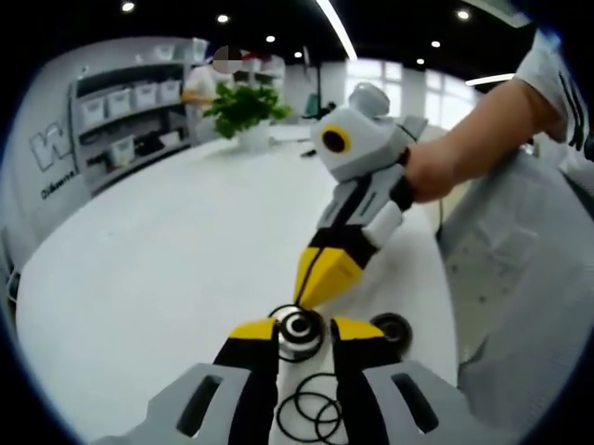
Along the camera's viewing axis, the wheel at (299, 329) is 0.14 m out.
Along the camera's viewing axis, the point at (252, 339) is 0.08 m out.
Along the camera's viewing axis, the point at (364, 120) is 0.14 m out.
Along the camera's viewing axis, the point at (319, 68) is 1.59 m out.
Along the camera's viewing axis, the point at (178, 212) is 0.34 m out.
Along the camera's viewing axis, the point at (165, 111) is 1.84 m out.
